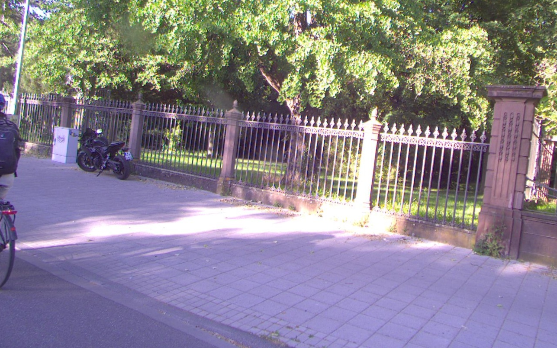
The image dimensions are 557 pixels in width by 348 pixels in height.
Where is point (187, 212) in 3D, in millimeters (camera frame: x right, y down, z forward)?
(-1694, 701, 8309)

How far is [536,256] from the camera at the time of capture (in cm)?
648

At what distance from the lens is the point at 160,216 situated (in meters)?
7.87

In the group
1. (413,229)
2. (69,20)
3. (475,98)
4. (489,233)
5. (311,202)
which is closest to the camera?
(489,233)

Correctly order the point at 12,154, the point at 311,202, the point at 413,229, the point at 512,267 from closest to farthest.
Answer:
the point at 12,154 → the point at 512,267 → the point at 413,229 → the point at 311,202

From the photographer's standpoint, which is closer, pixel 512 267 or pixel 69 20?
pixel 512 267

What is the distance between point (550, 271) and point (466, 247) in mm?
1342

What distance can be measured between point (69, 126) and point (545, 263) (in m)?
14.2

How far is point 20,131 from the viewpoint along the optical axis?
4.22m

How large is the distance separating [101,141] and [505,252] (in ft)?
32.3

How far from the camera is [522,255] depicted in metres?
6.61

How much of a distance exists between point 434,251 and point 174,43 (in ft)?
24.0

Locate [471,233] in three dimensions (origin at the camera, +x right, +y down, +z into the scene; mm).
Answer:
(3312, 983, 7072)

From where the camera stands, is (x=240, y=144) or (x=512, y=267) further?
(x=240, y=144)

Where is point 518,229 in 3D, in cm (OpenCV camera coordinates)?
(387, 86, 656)

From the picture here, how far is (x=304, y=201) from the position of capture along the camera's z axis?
9150 mm

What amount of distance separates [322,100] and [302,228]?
3285 mm

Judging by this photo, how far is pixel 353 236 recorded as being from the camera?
7.40 meters

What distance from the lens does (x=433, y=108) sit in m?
22.4

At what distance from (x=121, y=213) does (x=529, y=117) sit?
7061mm

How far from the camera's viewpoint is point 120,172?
11.4m

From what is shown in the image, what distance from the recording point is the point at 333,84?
345 inches

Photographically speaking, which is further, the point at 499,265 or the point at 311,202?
the point at 311,202
